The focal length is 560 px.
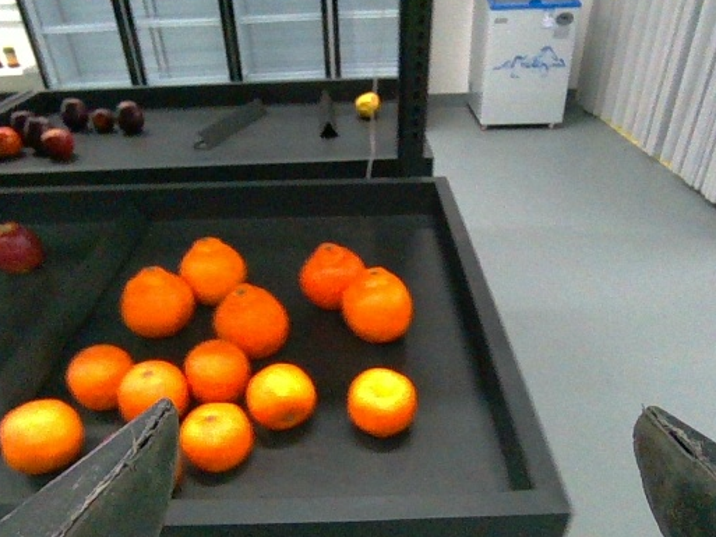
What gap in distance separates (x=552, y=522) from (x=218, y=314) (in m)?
0.455

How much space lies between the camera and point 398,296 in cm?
71.4

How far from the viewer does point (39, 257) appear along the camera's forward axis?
2.998 feet

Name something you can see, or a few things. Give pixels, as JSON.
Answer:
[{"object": "lemon", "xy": [369, 101]}]

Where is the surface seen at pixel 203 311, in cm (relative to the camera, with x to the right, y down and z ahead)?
(-22.4, 6.3, 80.5)

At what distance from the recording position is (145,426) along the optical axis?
0.287 ft

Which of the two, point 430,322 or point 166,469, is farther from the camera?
point 430,322

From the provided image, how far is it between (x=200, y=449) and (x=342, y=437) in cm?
14.9

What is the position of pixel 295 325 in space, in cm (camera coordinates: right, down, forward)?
(-8.7, 8.0, 77.3)

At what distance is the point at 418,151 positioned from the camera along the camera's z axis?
107.6 cm

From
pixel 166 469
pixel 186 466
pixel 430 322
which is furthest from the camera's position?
pixel 430 322

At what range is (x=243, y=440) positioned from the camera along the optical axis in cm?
55.5

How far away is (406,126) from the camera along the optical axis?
1.058 m

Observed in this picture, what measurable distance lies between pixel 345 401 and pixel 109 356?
27.7 cm

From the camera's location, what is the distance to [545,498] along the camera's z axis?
44.9cm

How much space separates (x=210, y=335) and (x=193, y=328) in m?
0.033

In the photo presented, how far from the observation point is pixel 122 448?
0.269 ft

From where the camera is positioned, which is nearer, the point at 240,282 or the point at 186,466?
the point at 186,466
